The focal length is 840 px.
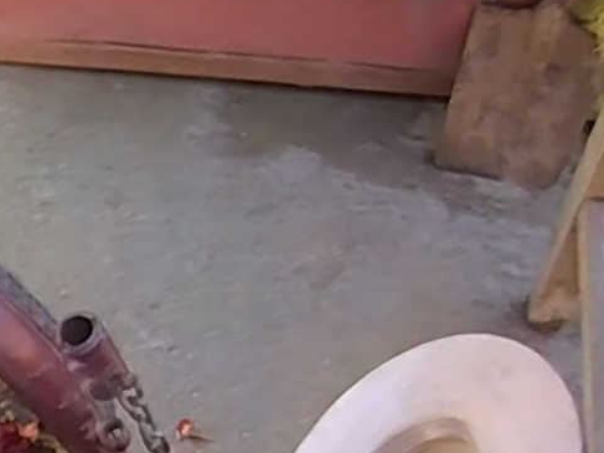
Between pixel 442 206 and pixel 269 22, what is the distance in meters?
0.295

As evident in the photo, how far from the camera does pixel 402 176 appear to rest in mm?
1012

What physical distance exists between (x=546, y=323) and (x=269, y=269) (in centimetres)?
30.4

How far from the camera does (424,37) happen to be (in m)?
0.972

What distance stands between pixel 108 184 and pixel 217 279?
0.662ft

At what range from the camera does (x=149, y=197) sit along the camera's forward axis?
1016 mm

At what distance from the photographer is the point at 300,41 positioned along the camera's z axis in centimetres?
100.8

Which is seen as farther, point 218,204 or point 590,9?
point 218,204

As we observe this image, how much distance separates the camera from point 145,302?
972 millimetres

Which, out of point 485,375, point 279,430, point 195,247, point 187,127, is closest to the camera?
point 485,375

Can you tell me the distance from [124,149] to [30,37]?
0.633ft

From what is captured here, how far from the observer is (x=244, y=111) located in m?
1.089

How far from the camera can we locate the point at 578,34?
2.907 ft

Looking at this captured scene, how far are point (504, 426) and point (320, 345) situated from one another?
26.2cm

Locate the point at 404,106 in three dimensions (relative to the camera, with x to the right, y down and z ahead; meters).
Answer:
(0.128, -0.150, 1.055)

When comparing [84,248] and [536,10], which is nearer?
[536,10]

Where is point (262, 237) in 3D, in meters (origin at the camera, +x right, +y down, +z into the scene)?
(-0.047, 0.013, 0.987)

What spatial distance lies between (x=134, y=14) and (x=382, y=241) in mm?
407

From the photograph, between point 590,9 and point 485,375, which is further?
point 590,9

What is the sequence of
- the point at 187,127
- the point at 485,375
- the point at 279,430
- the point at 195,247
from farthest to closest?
the point at 187,127
the point at 195,247
the point at 279,430
the point at 485,375

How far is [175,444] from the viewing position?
871 millimetres

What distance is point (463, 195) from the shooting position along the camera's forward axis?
3.282 ft

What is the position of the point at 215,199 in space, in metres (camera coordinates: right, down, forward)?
(-0.107, -0.033, 1.039)
